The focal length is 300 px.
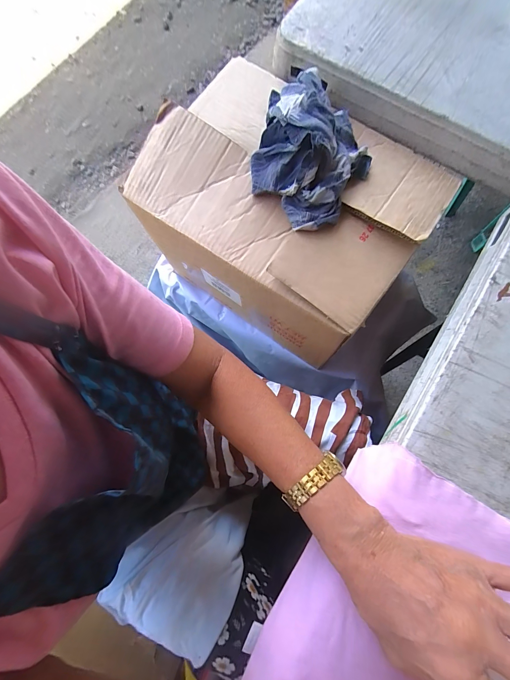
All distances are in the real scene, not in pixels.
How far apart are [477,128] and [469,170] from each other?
0.142 feet

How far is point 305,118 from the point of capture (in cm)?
37.2

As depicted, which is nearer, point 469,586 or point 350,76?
point 469,586

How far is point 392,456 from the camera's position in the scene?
253 millimetres

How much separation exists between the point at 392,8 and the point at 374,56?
0.089m

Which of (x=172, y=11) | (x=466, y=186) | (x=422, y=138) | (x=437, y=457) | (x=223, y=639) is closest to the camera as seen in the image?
(x=437, y=457)

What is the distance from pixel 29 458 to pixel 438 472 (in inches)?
11.84

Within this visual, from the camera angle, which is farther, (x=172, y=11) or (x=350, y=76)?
(x=172, y=11)

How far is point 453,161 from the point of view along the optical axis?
0.416 m

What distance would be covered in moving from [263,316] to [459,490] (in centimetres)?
34.6

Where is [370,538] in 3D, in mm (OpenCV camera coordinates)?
(83, 143, 189)

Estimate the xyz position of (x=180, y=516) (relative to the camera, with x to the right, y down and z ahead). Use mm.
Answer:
(-103, 253, 388)

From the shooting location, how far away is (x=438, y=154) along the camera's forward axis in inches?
16.51

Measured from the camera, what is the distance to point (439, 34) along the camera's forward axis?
1.454ft

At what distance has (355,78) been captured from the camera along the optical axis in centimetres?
43.7

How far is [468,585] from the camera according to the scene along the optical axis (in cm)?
15.5

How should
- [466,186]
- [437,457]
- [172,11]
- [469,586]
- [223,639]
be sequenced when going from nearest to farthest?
[469,586] → [437,457] → [223,639] → [466,186] → [172,11]

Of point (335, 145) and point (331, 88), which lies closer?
point (335, 145)

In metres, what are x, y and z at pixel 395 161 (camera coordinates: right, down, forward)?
(0.190, -0.229, 0.426)

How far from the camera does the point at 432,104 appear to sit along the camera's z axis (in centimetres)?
41.2

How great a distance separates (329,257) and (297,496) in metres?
0.283

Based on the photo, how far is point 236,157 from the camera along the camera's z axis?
42.1 cm

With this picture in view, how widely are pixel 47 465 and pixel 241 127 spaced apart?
475 mm
